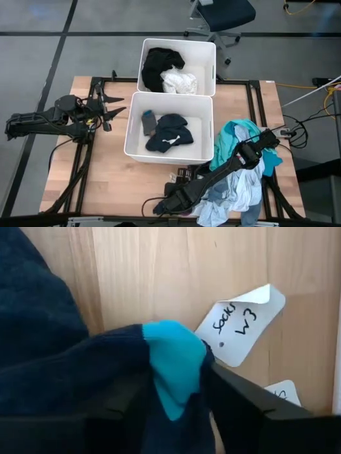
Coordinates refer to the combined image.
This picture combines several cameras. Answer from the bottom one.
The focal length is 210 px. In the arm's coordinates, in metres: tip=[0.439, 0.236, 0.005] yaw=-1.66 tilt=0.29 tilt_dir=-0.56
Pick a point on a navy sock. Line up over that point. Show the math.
Navy sock: at (175, 373)
Going straight down, the gripper lands at: (178, 372)
Gap right in the image ≈ -0.005 m
Gap up in the image ≈ 0.004 m
Image right, in the arm's axes = (cos(yaw), sin(yaw)) = (cos(-1.66), sin(-1.66)) = (-0.089, -0.996)
Image up, in the arm's axes = (-sin(yaw), cos(yaw)) = (0.996, -0.089)
Move = gap right × image right + gap up × image up = -0.005 × (-0.089, -0.996) + 0.004 × (0.996, -0.089) = (0.004, 0.005) m
Target = tip + move = (0.439, 0.236) + (0.004, 0.005) = (0.443, 0.241) m
Length of the move = √(0.004² + 0.005²) = 0.006 m
Already lined up (within 0.02 m)? 0.006 < 0.02, so yes
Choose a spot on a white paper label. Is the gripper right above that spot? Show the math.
White paper label: at (244, 324)
Going straight down, the gripper lands at: (178, 372)
Gap right in the image ≈ 0.037 m
Gap up in the image ≈ 0.025 m
Image right, in the arm's axes = (cos(yaw), sin(yaw)) = (cos(-1.66), sin(-1.66)) = (-0.089, -0.996)
Image up, in the arm's axes = (-sin(yaw), cos(yaw)) = (0.996, -0.089)
Move = gap right × image right + gap up × image up = 0.037 × (-0.089, -0.996) + 0.025 × (0.996, -0.089) = (0.022, -0.039) m
Target = tip + move = (0.439, 0.236) + (0.022, -0.039) = (0.461, 0.197) m
Length of the move = √(0.022² + (-0.039)²) = 0.045 m
Lined up (within 0.02 m)? 0.045 ≥ 0.02, so no
